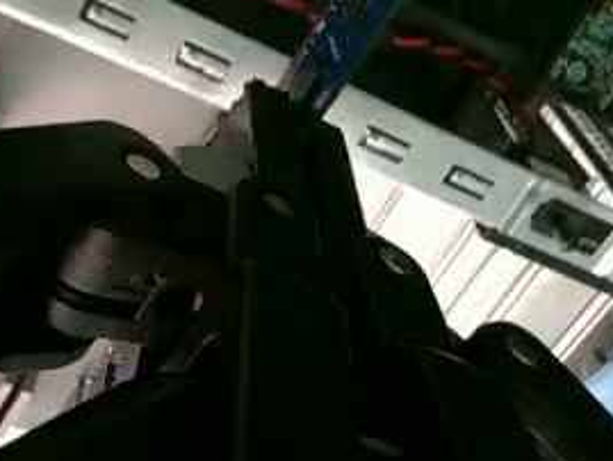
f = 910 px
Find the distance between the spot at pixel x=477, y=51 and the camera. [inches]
Roughly 8.2 inches.
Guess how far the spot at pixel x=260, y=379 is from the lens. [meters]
The spot at pixel x=260, y=379 sits about 0.084 meters away.
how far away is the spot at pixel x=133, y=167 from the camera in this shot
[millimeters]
115 millimeters.
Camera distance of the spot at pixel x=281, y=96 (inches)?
Looks like 6.3 inches.
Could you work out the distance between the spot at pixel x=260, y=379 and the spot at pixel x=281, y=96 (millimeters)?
The distance is about 85 millimeters.
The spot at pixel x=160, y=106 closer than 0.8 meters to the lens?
Yes
